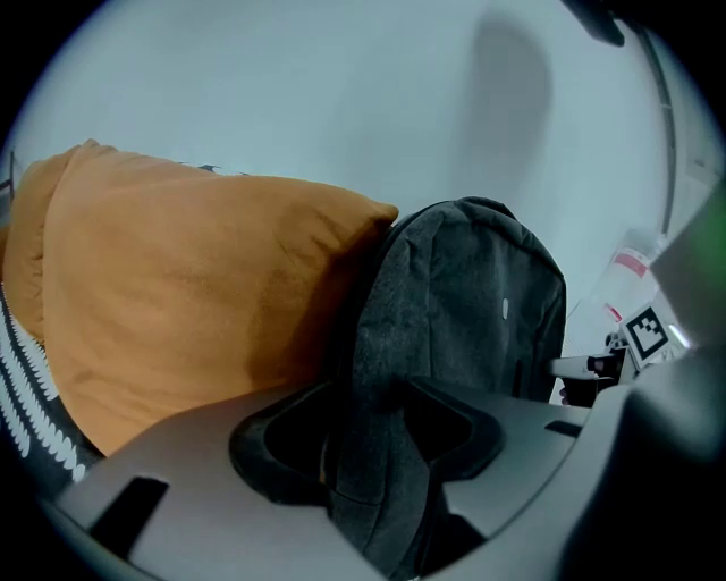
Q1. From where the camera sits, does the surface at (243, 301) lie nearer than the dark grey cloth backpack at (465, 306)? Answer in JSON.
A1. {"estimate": true}

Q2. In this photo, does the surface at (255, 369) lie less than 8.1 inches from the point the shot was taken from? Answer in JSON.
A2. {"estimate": true}

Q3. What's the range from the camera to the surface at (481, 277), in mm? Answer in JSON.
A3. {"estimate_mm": 122}

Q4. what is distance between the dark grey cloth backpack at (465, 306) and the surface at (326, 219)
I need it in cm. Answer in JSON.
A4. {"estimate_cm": 12}

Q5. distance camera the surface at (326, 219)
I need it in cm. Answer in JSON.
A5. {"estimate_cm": 10}

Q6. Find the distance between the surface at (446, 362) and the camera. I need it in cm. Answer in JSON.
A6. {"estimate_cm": 11}

